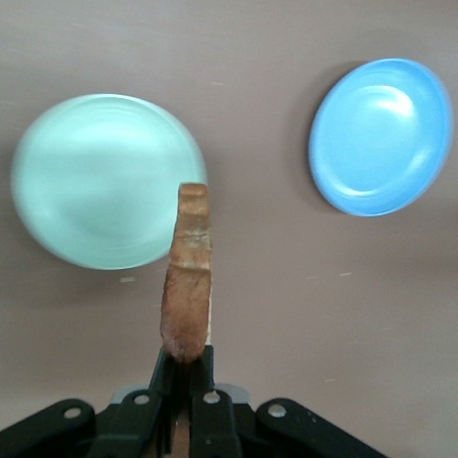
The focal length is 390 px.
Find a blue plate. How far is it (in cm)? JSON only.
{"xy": [381, 133], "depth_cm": 51.3}
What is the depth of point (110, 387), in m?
0.547
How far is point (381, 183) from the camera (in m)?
0.534
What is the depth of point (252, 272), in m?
0.541
